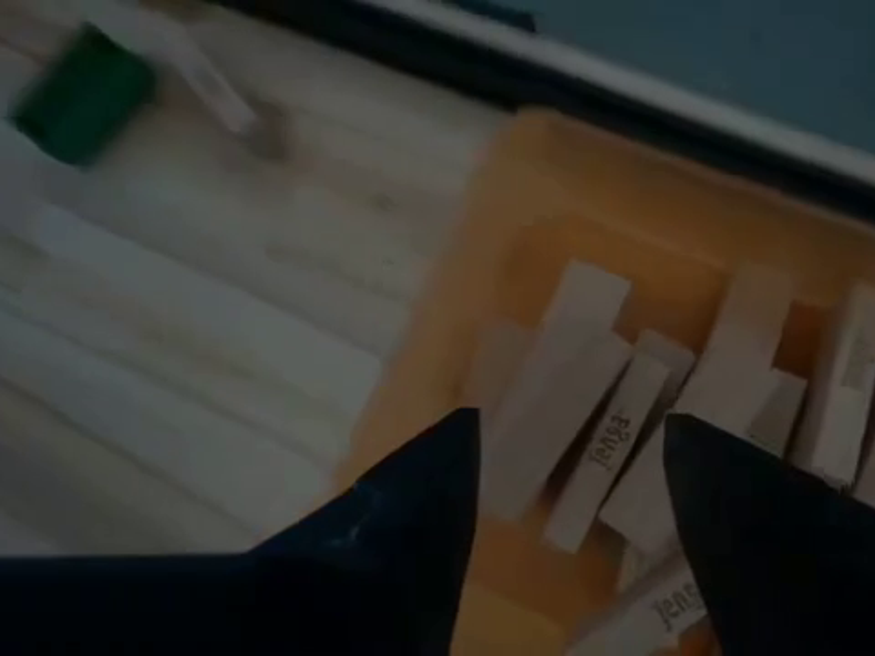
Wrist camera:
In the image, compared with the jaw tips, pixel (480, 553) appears lower.
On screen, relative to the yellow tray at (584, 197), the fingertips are lower.
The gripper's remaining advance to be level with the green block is 8 inches.
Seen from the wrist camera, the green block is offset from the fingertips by 9 inches left.
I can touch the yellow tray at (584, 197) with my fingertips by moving 1 inch right, 1 inch up and 6 inches forward.
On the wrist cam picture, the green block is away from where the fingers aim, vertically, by 2 inches up.
